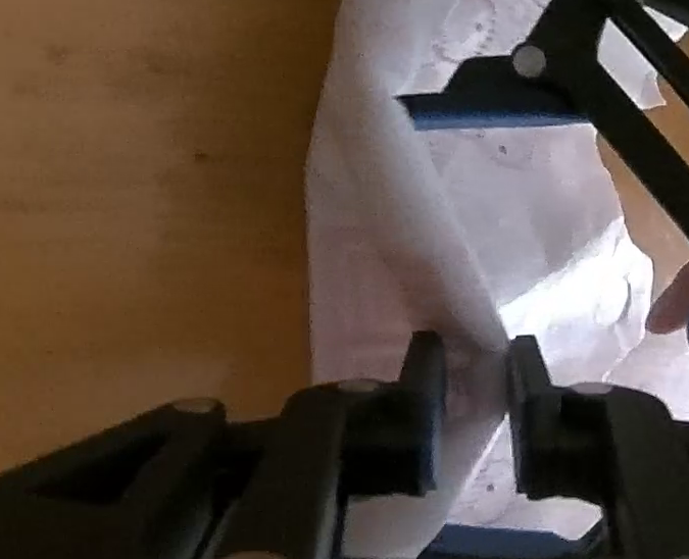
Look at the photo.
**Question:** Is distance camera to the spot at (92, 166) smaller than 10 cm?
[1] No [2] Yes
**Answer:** [1]

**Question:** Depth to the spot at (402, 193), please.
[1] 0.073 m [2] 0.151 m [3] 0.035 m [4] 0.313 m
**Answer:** [2]

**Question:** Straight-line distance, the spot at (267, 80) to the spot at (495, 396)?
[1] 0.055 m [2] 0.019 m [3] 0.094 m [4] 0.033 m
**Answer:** [3]

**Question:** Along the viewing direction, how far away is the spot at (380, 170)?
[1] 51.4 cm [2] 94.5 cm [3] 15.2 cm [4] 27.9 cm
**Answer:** [3]

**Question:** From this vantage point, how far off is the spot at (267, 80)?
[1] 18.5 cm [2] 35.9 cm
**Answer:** [1]

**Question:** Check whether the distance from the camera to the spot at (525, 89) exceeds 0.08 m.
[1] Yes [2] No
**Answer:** [1]

